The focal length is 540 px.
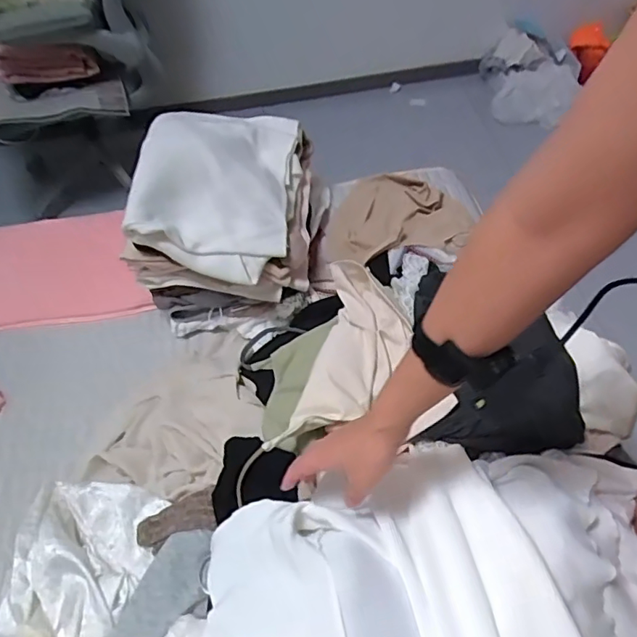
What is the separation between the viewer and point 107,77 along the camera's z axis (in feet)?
4.546

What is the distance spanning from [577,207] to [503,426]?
1.364ft

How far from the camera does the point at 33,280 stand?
95.8cm

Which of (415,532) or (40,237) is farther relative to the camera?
(40,237)

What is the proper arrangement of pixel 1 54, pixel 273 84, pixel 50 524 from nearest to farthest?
pixel 50 524 → pixel 1 54 → pixel 273 84

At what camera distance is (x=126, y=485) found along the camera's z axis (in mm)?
741

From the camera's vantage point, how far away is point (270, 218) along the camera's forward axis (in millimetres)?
836

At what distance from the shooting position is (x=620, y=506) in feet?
2.224

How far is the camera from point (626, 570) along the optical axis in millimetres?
619

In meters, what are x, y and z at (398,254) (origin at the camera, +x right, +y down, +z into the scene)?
(0.143, -0.114, 0.958)

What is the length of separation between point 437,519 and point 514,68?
71.92 inches

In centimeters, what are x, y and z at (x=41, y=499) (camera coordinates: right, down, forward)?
(-36.5, 23.9, 71.0)

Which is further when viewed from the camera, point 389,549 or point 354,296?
point 354,296

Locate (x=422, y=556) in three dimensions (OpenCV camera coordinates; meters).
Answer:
(0.103, 0.234, 0.530)

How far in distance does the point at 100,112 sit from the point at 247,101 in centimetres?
67.4

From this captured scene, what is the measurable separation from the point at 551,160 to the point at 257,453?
46.0 centimetres

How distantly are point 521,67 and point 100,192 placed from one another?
4.912 feet

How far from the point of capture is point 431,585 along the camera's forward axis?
1.687ft

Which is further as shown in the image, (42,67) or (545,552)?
(42,67)

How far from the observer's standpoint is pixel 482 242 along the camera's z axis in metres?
0.367

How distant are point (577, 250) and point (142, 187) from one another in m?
0.594

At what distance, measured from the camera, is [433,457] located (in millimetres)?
630

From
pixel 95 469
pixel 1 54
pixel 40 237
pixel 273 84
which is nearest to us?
pixel 95 469
